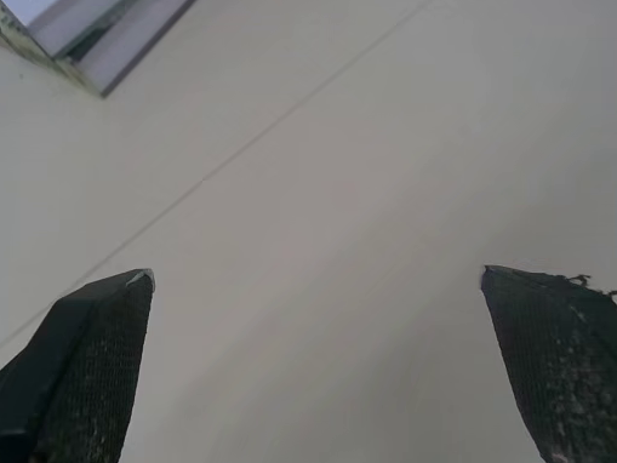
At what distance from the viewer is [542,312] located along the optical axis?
82 millimetres

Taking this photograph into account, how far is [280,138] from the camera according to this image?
27.6 centimetres

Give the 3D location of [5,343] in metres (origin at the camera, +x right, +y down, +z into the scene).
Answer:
(-0.171, 0.063, 0.258)

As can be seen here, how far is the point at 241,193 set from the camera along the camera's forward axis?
264mm

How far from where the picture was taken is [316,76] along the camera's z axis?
0.956 ft

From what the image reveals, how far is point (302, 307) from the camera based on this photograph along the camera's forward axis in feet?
0.71

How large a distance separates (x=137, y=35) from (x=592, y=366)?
33.8cm

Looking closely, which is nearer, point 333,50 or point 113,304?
point 113,304

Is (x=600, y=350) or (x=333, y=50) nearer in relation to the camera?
(x=600, y=350)

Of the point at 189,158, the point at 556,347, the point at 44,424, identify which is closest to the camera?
the point at 44,424

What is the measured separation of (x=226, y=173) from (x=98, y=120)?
0.12 metres

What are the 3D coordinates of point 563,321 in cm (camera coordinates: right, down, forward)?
(4.0, 1.4, 7.6)

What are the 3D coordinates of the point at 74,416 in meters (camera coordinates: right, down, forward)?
(-0.031, 0.025, 0.062)

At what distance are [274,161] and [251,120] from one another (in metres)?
0.04

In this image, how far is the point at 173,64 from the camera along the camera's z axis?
33.1 centimetres

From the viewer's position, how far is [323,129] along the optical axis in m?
0.27

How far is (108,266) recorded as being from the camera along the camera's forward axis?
0.865 ft

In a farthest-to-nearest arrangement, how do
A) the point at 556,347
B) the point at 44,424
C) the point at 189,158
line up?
the point at 189,158
the point at 556,347
the point at 44,424

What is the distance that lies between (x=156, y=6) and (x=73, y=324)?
317 millimetres

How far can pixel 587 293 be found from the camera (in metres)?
0.08

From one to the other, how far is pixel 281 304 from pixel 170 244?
0.261 feet

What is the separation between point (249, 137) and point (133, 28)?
0.410 feet

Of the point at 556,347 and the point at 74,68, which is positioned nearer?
the point at 556,347
